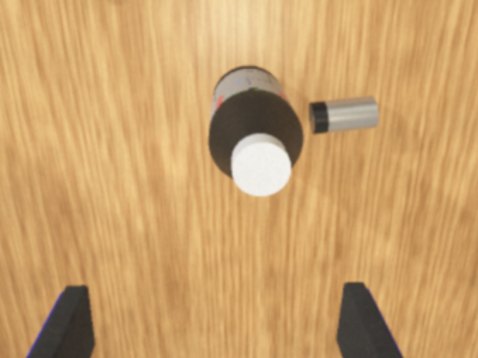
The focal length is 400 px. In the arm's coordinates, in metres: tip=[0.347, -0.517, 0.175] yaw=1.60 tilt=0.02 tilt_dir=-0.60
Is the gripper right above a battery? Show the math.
Battery: pixel (343, 114)
Where the gripper would land: (221, 151)
Offset right in the image ≈ 0.093 m
Offset up in the image ≈ -0.002 m
Image right, in the arm's axes = (cos(yaw), sin(yaw)) = (cos(1.60), sin(1.60)) = (-0.029, 1.000)
Image up, in the arm's axes = (-sin(yaw), cos(yaw)) = (-1.000, -0.029)
Move = offset right × image right + offset up × image up = 0.093 × (-0.029, 1.000) + (-0.002) × (-1.000, -0.029) = (-0.001, 0.093) m
New position = tip + move = (0.347, -0.517) + (-0.001, 0.093) = (0.346, -0.424) m
Length of the move = √((-0.001)² + 0.093²) = 0.093 m
Lined up (within 0.02 m)? 0.093 ≥ 0.02, so no
